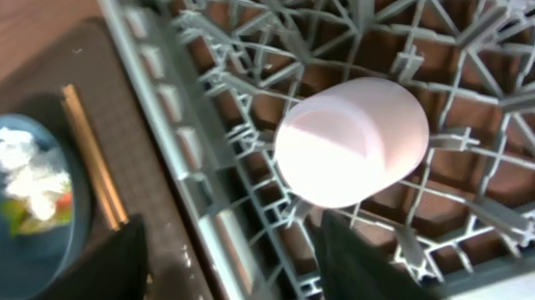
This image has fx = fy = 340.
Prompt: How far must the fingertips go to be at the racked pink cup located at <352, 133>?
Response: About 3.5 in.

